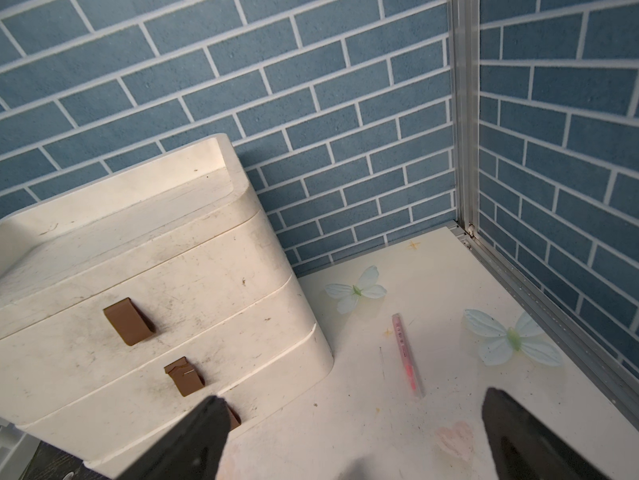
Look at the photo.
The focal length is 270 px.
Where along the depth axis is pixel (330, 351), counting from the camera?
Along the camera's viewing axis, pixel (330, 351) is 36.9 centimeters out.
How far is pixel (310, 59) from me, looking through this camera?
Looking through the camera, pixel (310, 59) is about 40.8 centimeters away.
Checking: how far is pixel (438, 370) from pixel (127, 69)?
Measured in 3D, the distance from pixel (438, 370) to pixel (127, 69) is 57.3 centimeters.
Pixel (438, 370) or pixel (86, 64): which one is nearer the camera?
Out of pixel (438, 370) and pixel (86, 64), closest to the camera is pixel (438, 370).
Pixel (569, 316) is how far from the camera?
Pixel (569, 316) sits 34.8 centimeters from the camera.
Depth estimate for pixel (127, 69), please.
From where the picture was taken, pixel (127, 69) is about 42.3 centimeters away.
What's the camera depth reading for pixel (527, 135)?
As far as I can tell, pixel (527, 135) is 34.4 centimeters from the camera.
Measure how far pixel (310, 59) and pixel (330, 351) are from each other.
The distance from pixel (310, 59) to pixel (330, 351) is 39.4 centimeters.
